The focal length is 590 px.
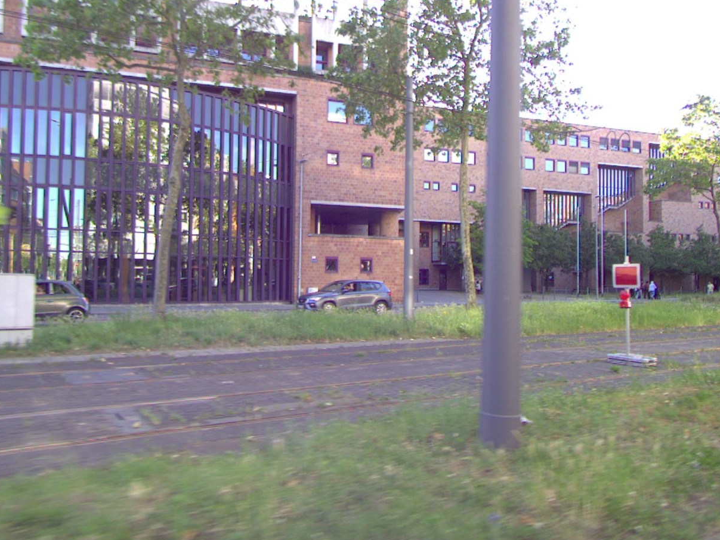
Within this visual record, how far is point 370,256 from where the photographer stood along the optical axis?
38801mm

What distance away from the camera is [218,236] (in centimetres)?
3326

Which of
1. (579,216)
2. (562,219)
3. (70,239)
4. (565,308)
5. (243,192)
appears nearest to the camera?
(565,308)

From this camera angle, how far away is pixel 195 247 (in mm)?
32237

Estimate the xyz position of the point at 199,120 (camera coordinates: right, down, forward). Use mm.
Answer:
(-9071, -8125, 32561)

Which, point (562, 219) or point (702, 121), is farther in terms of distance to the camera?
point (562, 219)

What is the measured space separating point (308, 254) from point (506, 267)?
1293 inches

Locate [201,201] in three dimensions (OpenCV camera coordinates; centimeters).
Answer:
(-896, -373, 3261)

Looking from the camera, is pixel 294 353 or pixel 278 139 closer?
pixel 294 353

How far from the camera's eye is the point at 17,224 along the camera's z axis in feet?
93.5

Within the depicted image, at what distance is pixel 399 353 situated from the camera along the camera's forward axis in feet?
38.5

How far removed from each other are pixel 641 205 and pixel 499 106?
276ft

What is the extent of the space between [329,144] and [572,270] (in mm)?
53055

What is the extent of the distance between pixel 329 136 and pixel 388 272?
942cm

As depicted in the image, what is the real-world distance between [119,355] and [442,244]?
55.9 m

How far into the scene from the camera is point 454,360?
10881mm

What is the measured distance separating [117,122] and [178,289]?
10710 mm

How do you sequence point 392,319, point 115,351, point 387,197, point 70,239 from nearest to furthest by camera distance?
point 115,351
point 392,319
point 70,239
point 387,197

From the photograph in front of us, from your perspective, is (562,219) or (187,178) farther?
(562,219)

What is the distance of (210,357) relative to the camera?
10639 millimetres

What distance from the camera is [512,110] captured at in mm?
4719

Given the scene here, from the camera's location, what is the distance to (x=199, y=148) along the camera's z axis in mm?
32532

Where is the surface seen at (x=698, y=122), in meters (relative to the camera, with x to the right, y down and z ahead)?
(18.07, -7.61, 32.46)
